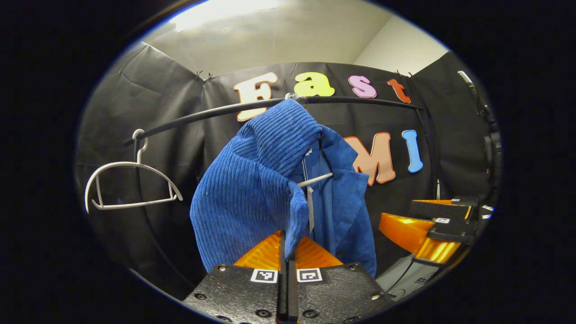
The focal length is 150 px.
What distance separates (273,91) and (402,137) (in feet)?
2.54

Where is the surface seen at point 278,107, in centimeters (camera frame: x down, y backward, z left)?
(-6.6, -13.5, 0.8)

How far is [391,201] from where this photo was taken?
22.36 inches

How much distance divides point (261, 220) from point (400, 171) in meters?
0.78

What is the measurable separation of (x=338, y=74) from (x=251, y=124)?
2.921ft

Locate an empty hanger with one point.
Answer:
(130, 184)

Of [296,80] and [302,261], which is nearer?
[302,261]

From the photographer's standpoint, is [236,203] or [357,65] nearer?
[236,203]

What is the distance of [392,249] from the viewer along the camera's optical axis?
50.3 cm

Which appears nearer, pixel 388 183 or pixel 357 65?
pixel 388 183

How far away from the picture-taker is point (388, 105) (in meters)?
0.28

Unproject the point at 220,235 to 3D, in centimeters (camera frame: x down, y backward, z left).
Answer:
(7.0, -10.1, 5.8)

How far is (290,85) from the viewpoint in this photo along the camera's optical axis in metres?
0.68

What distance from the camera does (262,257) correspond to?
0.269 ft

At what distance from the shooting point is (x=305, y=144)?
0.12 meters

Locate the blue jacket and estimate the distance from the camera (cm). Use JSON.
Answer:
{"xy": [256, 189], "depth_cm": 12.1}

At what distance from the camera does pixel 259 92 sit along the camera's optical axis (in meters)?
0.68

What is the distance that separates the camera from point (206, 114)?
216mm

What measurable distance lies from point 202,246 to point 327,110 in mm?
729
